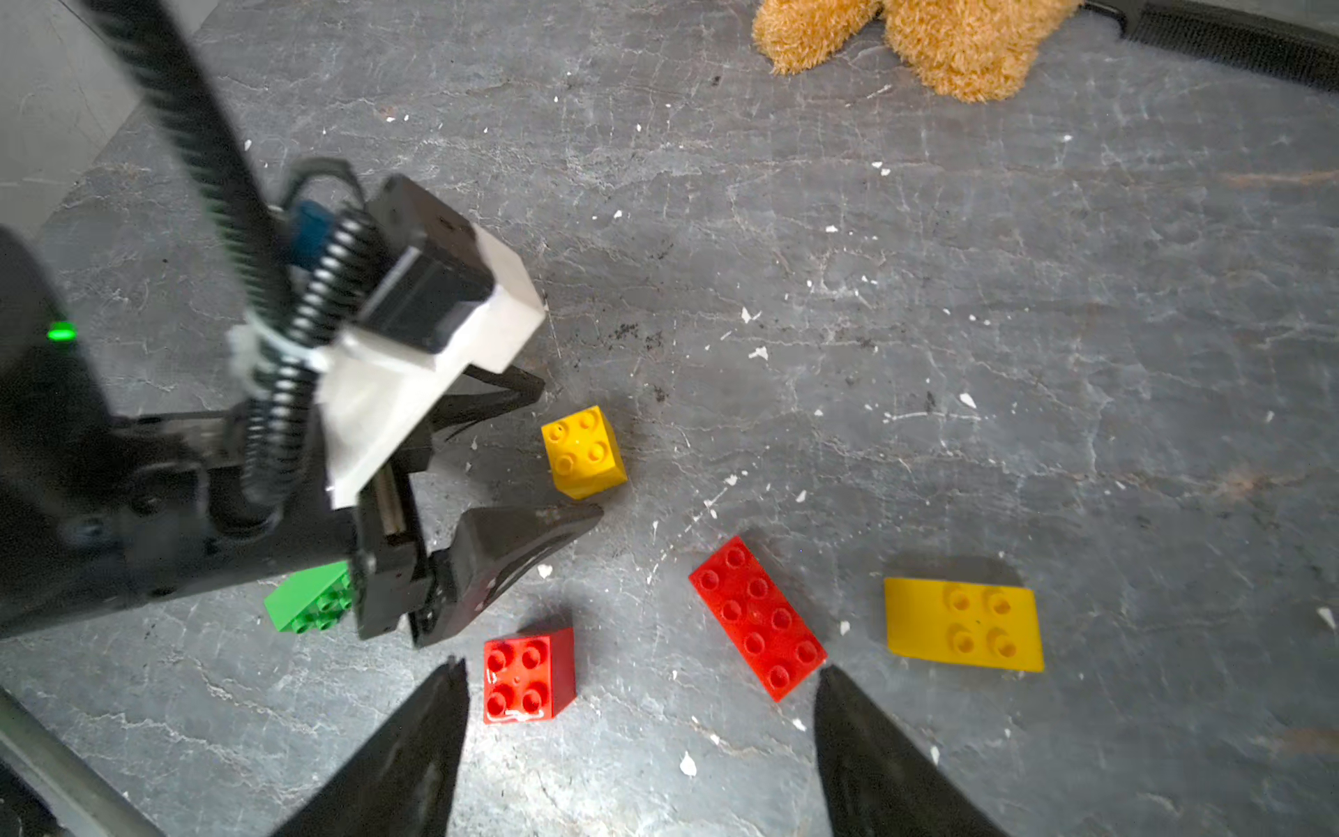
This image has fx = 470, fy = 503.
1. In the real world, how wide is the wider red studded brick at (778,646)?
~3.1 cm
